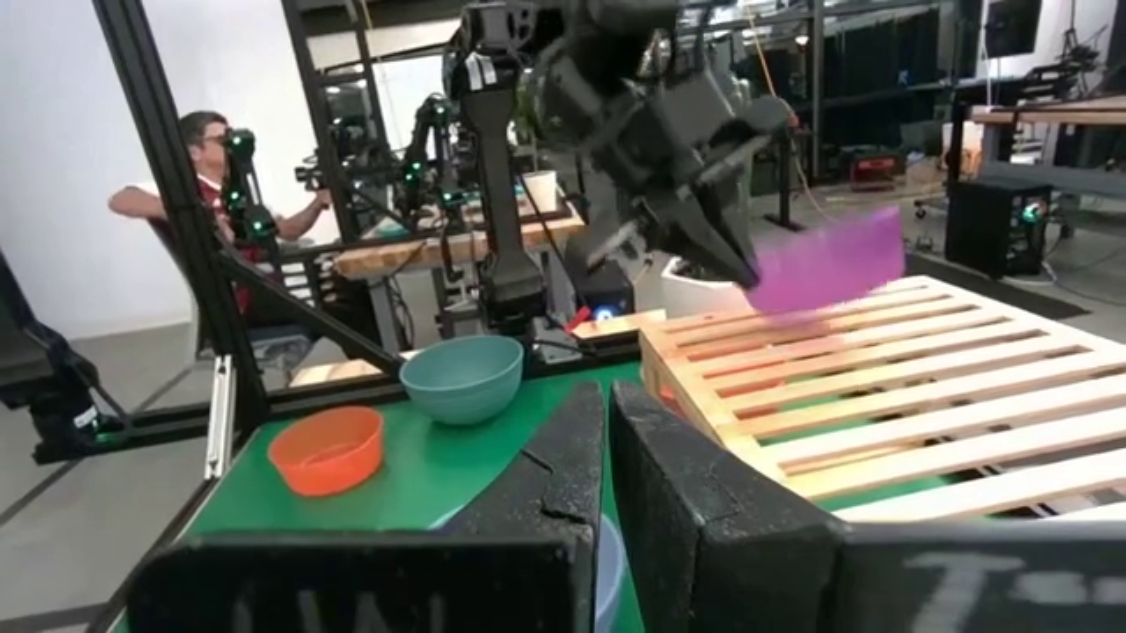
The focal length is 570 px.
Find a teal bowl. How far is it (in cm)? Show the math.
Position in the image: (470, 389)
Edge pixels: (402, 380), (519, 380)
Span in pixels = 519 - 402 = 117 px
Actual span ≈ 13.5 cm
Distance from the camera = focal length * actual span / span in pixels = 570 * 13.5 / 117 = 65.8 cm
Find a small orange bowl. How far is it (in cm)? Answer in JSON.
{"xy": [345, 458], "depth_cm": 55.4}
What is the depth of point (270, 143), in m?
3.01
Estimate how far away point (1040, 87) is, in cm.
258.1
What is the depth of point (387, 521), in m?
0.52
